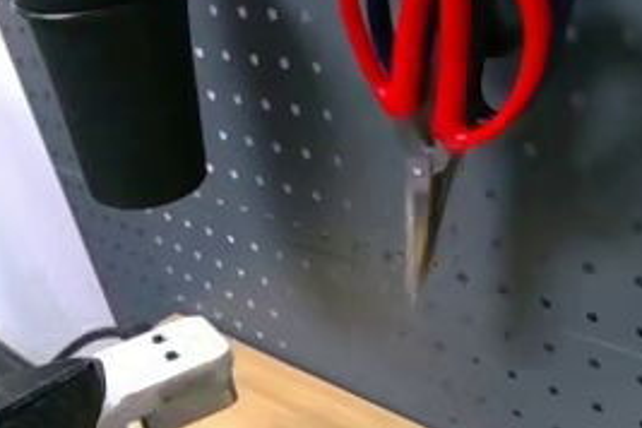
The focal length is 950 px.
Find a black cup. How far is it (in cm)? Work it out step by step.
Position in the image: (114, 30)
Opposite edges: (49, 75), (192, 58)
Span in pixels = √((192 - 49)² + (75 - 58)²) = 144 px
True span ≈ 6.6 cm
Distance from the camera = focal length · true span / span in pixels = 950 · 6.6 / 144 = 43.5 cm
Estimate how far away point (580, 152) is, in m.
0.373
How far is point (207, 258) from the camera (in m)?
0.648
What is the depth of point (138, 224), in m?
0.695
